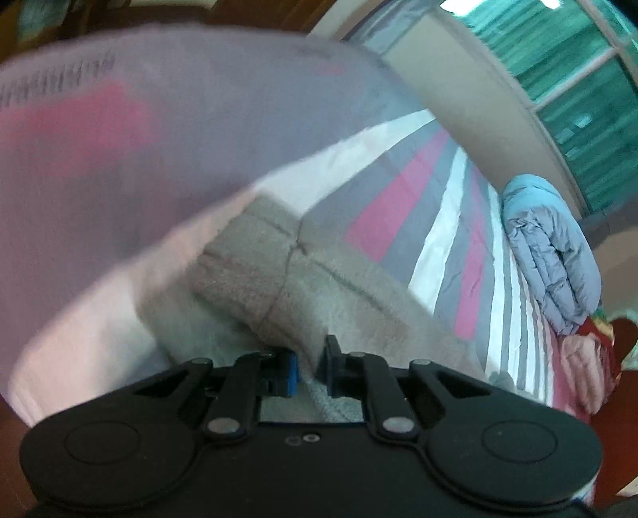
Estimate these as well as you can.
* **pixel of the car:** not in frame
* **rolled blue-grey duvet (x, y):** 554,255
* **the striped bedsheet at 399,207 to the surface at 94,334 dist:** 42.5 centimeters
